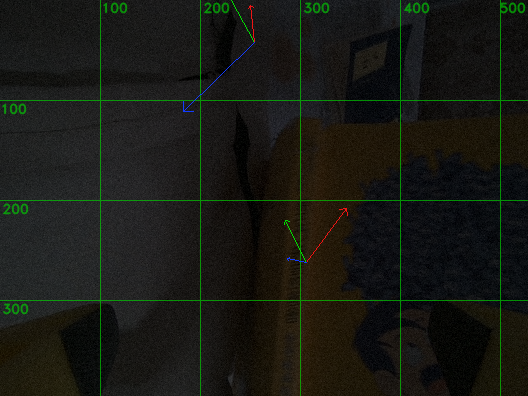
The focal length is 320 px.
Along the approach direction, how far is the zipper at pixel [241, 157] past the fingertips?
7 inches or so.
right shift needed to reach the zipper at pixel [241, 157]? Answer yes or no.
No
